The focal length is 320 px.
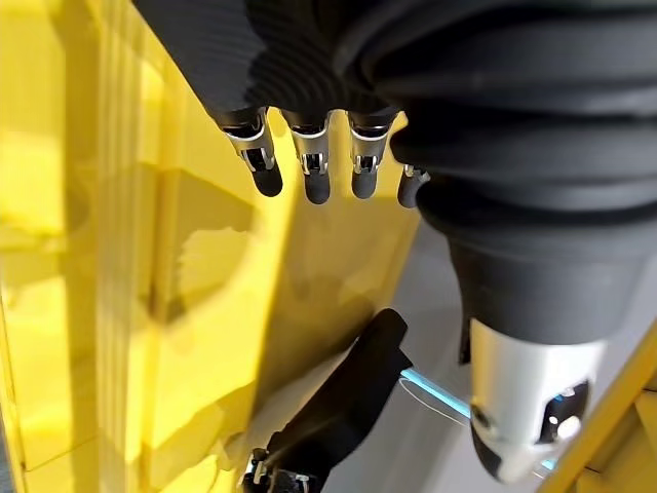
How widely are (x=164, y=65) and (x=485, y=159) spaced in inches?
6.69

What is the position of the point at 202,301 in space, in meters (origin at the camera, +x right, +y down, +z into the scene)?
(-0.099, 0.027, 0.238)

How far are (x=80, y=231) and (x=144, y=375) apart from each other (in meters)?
0.339

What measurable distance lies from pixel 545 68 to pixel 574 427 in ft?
0.223

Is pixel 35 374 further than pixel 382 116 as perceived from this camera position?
Yes

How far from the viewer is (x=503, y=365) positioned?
0.210 ft

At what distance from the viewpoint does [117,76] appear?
0.161 meters

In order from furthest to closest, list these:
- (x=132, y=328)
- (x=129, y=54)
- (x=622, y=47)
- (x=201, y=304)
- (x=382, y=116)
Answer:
(x=201, y=304), (x=132, y=328), (x=129, y=54), (x=382, y=116), (x=622, y=47)

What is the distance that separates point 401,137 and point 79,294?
58.2 centimetres

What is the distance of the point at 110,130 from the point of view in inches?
6.80

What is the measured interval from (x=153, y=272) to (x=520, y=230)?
0.206 meters

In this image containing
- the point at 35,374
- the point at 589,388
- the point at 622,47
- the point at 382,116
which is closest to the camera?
the point at 622,47

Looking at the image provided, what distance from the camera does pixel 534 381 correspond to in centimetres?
6.2

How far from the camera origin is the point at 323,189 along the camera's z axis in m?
0.178

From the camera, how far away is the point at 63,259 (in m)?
0.447

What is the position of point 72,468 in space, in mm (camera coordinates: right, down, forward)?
(-483, 374, 586)

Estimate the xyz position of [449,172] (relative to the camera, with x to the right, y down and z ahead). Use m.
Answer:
(0.019, -0.016, 0.055)

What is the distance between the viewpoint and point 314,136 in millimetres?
142

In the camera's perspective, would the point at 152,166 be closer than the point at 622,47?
No

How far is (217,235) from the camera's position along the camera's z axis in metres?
0.223

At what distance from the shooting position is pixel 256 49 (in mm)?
77

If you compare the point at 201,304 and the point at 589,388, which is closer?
the point at 589,388
